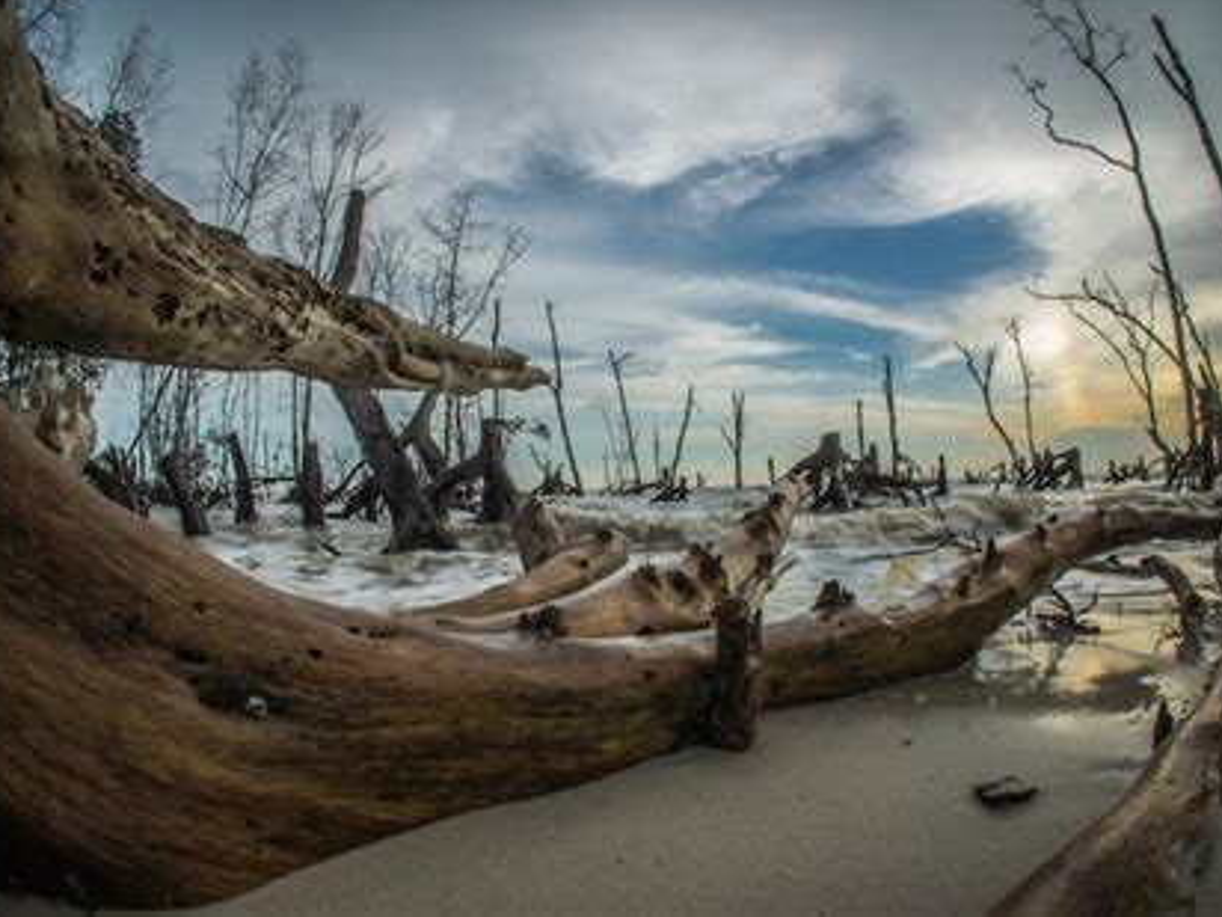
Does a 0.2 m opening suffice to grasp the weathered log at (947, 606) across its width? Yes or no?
No.
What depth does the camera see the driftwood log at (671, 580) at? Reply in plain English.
It's about 3.50 m away.
